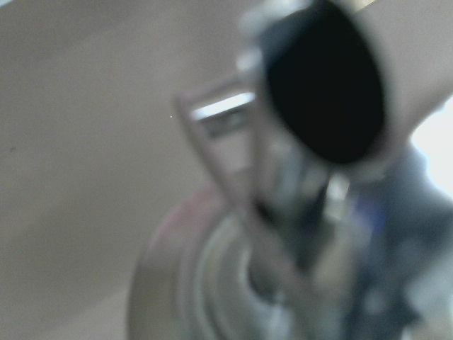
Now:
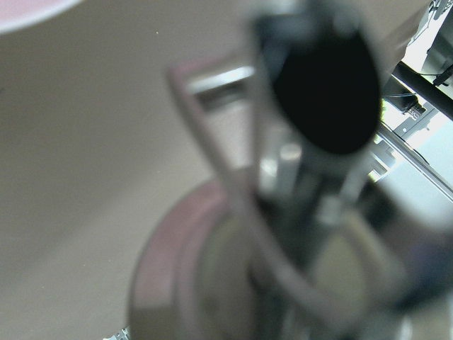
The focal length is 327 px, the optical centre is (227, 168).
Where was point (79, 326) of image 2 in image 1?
out of view
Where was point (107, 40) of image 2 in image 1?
[118, 119]
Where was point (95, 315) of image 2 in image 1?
out of view
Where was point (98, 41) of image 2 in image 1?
[109, 119]
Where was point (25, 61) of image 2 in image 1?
[36, 128]
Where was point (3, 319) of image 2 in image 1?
out of view
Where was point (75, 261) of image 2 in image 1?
out of view
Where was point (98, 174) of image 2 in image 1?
[93, 256]
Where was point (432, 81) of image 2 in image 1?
out of view
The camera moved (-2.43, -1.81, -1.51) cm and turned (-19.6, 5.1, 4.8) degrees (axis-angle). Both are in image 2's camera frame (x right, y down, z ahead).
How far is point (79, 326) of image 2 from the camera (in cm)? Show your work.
Match in image 1: out of view, so can't triangulate
Depth by eye ≈ 74.0 cm
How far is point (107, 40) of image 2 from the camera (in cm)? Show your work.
Match in image 1: (118, 119)
Lens distortion: small
With the camera's turn undone = (118, 119) rotated by (19.6, -5.1, -4.8) degrees = (60, 2)
Disparity in x = 60 - 107 = -47 px
Pixels from centre = 60 - 227 = -167 px
Depth = (focal length · move right - pixels from centre · move ahead) / disparity = (327 · (-2.43) - (-167) · (-1.51)) / (-47) = (-794.61 - 252.17) / (-47) = -1046.78 / (-47) = 22.3 cm
